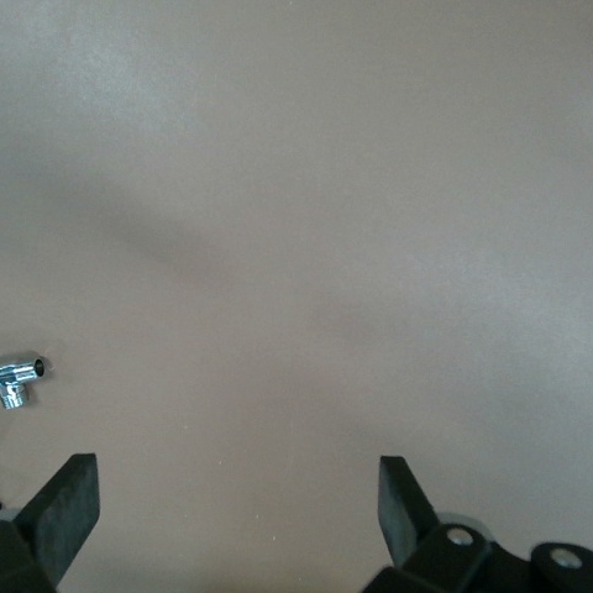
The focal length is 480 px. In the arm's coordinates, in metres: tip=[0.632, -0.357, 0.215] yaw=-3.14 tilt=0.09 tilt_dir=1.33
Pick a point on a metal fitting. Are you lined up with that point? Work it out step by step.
Metal fitting: pixel (8, 377)
Spot straight below the gripper: (261, 332)
Offset right in the image ≈ -0.200 m
Offset up in the image ≈ -0.031 m
Image right, in the arm's axes = (cos(yaw), sin(yaw)) = (cos(-3.14), sin(-3.14)) = (-1.000, -0.002)
Image up, in the arm's axes = (-sin(yaw), cos(yaw)) = (0.002, -1.000)
Move = offset right × image right + offset up × image up = -0.200 × (-1.000, -0.002) + (-0.031) × (0.002, -1.000) = (0.200, 0.031) m
Target = tip + move = (0.632, -0.357) + (0.200, 0.031) = (0.832, -0.326) m
Distance to move = √(0.200² + 0.031²) = 0.202 m
Lined up (within 0.02 m)? 0.202 ≥ 0.02, so no
